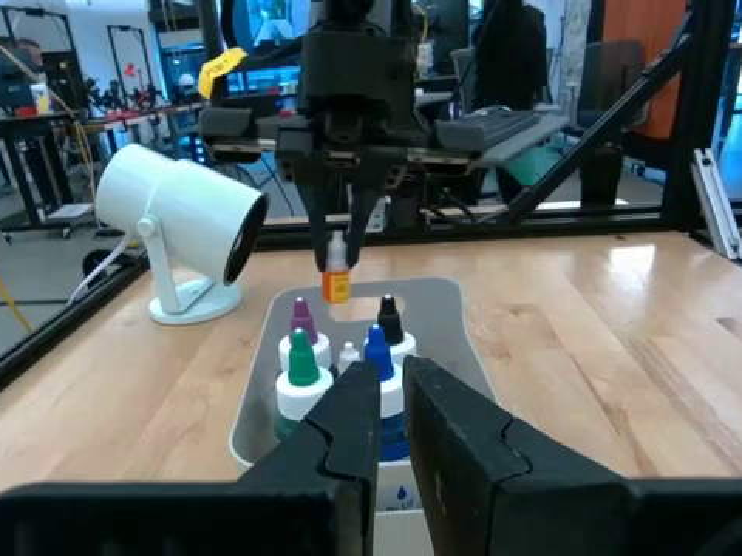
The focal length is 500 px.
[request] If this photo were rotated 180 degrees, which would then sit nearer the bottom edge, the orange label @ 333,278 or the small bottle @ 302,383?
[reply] the orange label
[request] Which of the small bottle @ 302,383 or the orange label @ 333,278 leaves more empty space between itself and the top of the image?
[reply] the small bottle
